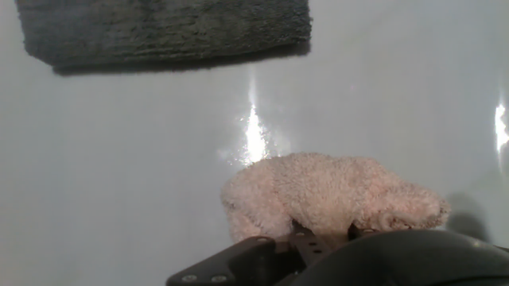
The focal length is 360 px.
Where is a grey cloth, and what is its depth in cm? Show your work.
Pixel: (82, 32)
Edges: (24, 33), (309, 33)
Apparent span = 309 − 24 = 285 px
Real span ≈ 18.6 cm
Depth = focal length × real span / apparent span = 360 × 18.6 / 285 = 23.5 cm
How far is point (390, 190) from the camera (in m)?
0.149
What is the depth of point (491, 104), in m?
0.254
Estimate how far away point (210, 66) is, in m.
0.266
